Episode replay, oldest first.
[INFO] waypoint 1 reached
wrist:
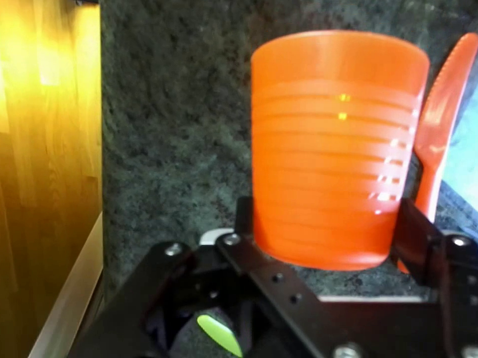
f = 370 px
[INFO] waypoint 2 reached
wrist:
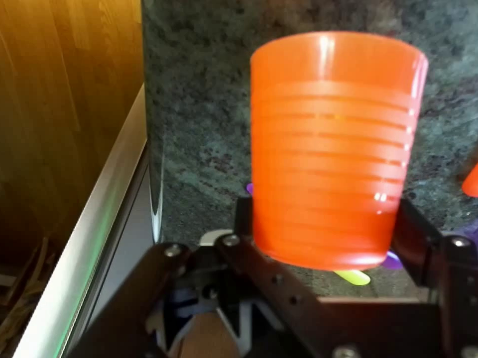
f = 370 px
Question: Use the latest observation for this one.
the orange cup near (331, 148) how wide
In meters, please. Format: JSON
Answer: {"answer_m": 0.063}

